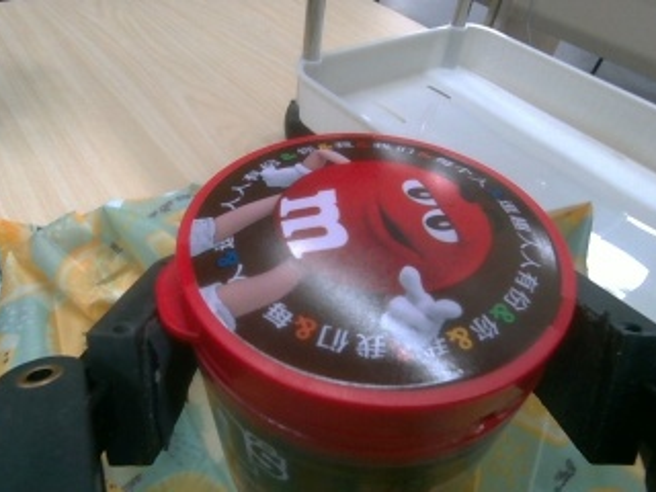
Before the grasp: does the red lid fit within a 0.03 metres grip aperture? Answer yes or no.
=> No
